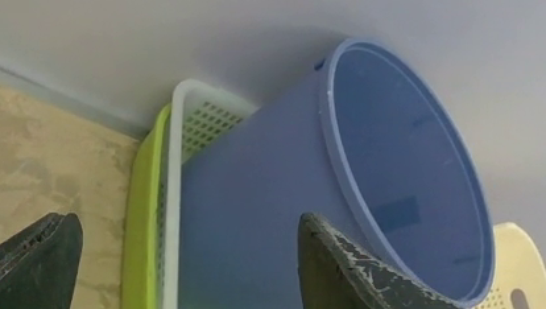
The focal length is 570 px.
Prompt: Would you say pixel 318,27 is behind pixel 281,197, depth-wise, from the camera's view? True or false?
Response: true

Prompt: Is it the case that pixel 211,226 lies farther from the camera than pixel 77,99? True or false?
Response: false

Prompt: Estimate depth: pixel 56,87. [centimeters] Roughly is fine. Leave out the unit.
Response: 60

